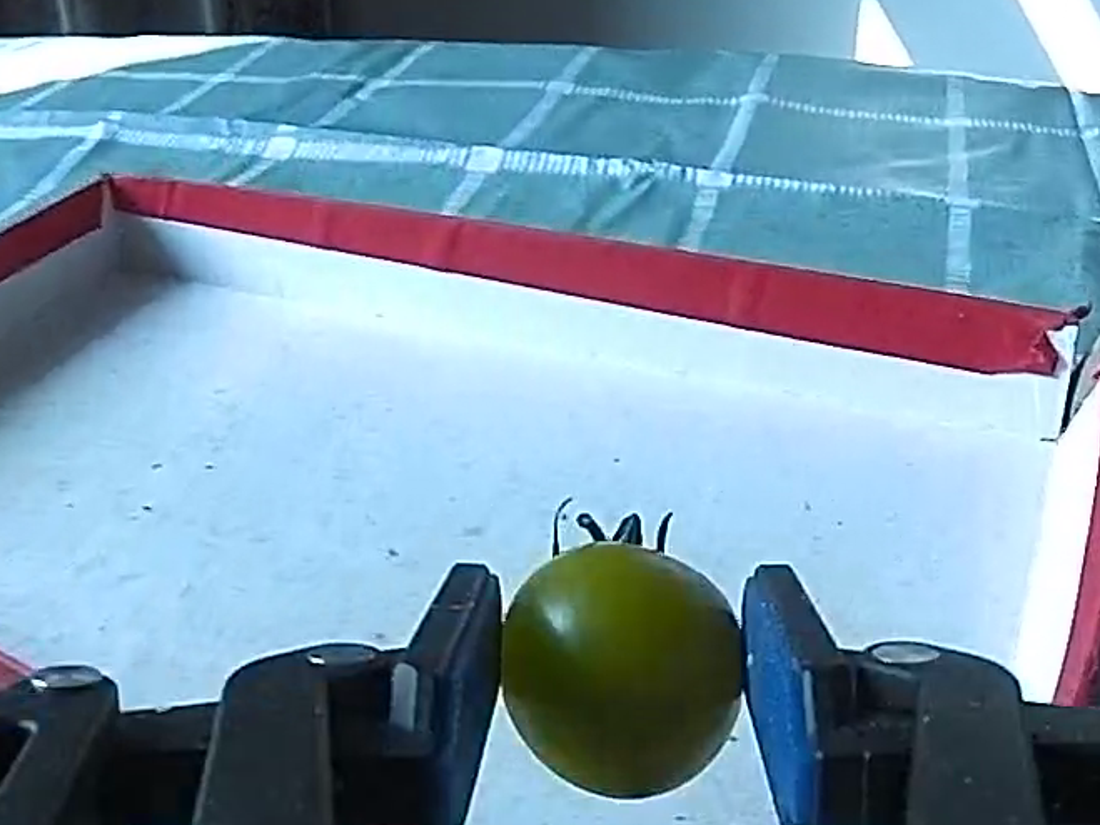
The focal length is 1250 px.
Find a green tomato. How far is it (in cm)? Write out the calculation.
Location: (618, 648)
Opposite edges: (544, 762), (697, 571)
Size in the image = sqrt((697 - 544)^2 + (762 - 571)^2) = 245 px
True size: about 2.6 cm
Depth = focal length * true size / size in the image = 1250 * 2.6 / 245 = 13.3 cm
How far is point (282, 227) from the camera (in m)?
0.374
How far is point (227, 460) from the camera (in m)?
0.304
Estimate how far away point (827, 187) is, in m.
0.455
